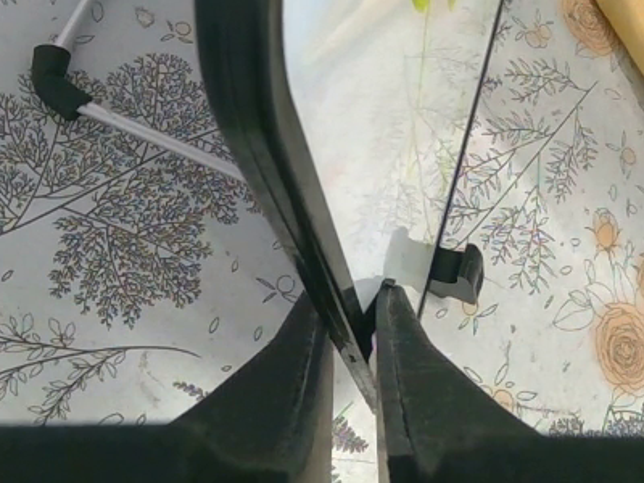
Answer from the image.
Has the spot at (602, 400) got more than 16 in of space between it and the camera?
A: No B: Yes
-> A
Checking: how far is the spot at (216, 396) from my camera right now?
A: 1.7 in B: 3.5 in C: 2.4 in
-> B
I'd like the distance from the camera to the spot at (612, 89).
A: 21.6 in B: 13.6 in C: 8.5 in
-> B
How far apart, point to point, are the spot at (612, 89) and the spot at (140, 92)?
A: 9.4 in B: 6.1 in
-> A
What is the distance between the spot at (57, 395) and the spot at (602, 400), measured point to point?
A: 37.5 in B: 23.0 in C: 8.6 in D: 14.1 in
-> C
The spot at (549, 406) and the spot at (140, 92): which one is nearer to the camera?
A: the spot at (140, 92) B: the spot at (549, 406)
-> A
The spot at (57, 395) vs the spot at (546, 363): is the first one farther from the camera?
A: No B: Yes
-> A
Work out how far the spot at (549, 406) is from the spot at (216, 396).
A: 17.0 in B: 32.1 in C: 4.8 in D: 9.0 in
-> D
